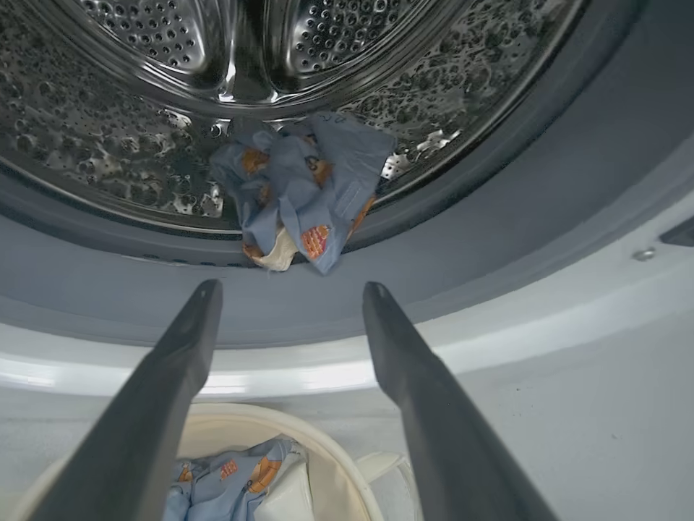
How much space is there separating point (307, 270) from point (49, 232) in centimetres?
15.8

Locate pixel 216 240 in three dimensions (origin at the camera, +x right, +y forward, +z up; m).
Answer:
(-0.093, 0.243, 0.014)

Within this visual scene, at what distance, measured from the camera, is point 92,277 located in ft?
0.633

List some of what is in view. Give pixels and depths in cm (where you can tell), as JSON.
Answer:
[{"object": "clothes", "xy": [298, 188]}, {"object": "grey seal", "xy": [60, 289], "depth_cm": 18.2}]

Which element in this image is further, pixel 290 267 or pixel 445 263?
pixel 290 267

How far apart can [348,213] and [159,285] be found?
0.443 feet

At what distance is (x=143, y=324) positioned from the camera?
0.208 meters

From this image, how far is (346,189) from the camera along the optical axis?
0.782ft

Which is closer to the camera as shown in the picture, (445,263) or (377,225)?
(445,263)

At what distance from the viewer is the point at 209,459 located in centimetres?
34.5

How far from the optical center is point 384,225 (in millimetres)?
234

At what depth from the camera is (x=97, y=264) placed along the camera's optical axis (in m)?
0.194

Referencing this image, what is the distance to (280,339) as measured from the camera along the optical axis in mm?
224

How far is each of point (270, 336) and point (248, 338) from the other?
14mm

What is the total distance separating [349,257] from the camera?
239mm

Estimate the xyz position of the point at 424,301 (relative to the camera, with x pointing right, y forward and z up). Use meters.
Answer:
(0.041, 0.193, -0.022)

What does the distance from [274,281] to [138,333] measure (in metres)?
0.092
